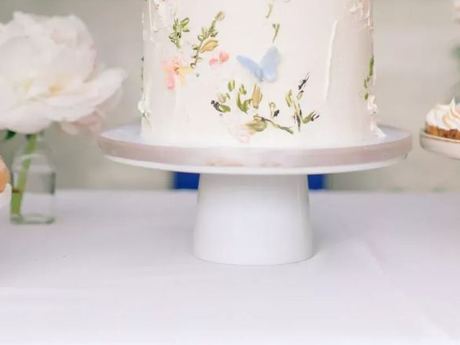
Judging from the image, the white cake stand at (254, 192) is about 0.3 meters long.
Taking its longest dimension, the cake stand round top plate at (254, 158) measures about 0.3 meters.
Of the clear glass vase at (33, 184) and the white cake stand at (254, 192), the camera is farther from the clear glass vase.
The longest visible dimension of the clear glass vase at (33, 184) is 0.1 meters.
